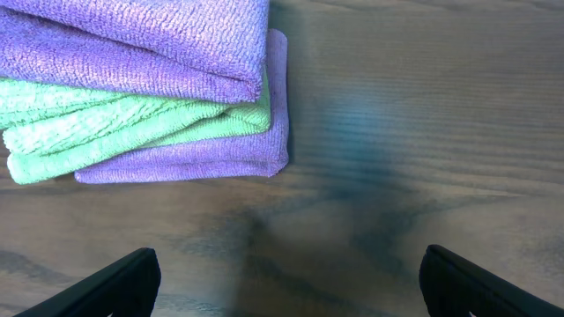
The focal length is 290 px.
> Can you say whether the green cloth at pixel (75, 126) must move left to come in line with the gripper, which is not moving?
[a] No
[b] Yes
a
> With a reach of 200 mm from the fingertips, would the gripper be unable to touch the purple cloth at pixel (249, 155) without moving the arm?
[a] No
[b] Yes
a
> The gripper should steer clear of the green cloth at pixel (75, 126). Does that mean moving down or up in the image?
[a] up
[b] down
b
